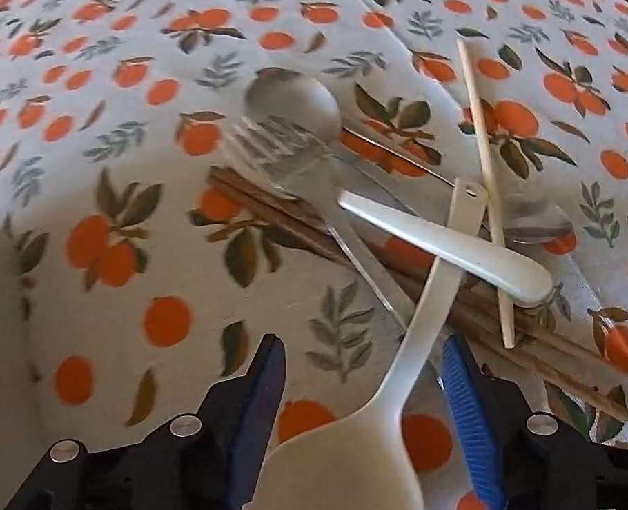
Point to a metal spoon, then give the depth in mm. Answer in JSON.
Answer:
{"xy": [294, 101], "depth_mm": 194}

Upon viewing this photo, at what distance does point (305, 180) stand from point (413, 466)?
11.3 cm

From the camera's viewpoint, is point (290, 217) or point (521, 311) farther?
point (290, 217)

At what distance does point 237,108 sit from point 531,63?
189 millimetres

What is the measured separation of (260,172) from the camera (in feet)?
0.565

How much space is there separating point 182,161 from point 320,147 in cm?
7.4

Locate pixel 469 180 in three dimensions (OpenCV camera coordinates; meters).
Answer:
(0.071, -0.034, 0.183)

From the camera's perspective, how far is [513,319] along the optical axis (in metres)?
0.152

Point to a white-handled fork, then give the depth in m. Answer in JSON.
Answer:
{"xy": [306, 175], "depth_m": 0.164}

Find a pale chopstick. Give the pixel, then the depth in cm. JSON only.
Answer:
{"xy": [491, 188], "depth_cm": 17.7}

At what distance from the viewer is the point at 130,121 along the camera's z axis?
21.4 centimetres

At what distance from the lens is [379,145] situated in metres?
0.198

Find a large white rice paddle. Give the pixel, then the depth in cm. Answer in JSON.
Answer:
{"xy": [359, 466], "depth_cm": 11.9}

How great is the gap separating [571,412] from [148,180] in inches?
8.41

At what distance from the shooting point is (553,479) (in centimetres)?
5.9

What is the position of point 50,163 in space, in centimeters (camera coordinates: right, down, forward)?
(-15.2, -5.0, 20.5)

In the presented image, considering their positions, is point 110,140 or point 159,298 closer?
point 159,298

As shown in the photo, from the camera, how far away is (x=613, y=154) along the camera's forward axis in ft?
0.638

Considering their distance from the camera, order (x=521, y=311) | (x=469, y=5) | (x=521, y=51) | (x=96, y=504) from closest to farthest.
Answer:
(x=96, y=504), (x=521, y=311), (x=521, y=51), (x=469, y=5)

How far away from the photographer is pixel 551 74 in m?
0.226

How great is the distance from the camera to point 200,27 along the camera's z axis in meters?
0.256
